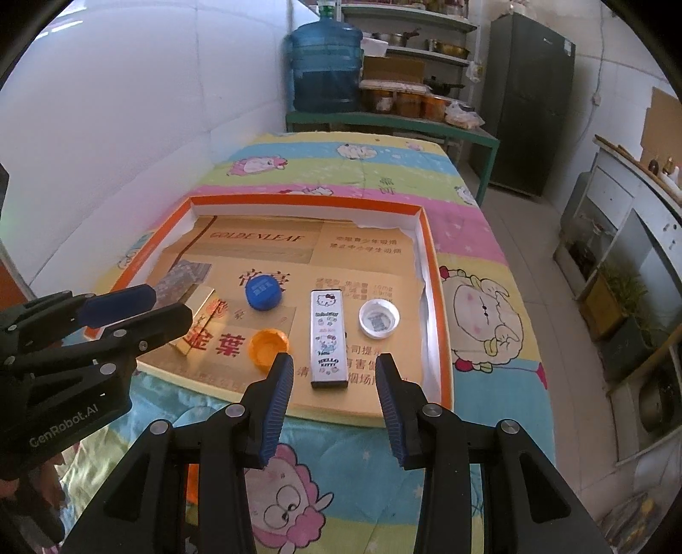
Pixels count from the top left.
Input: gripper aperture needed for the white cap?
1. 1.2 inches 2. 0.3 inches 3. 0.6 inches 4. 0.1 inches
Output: 1
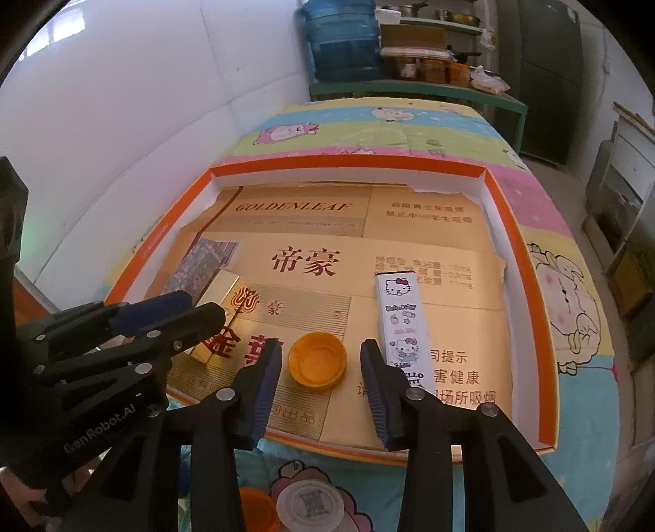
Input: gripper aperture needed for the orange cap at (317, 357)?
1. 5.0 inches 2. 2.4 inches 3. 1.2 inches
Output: 3
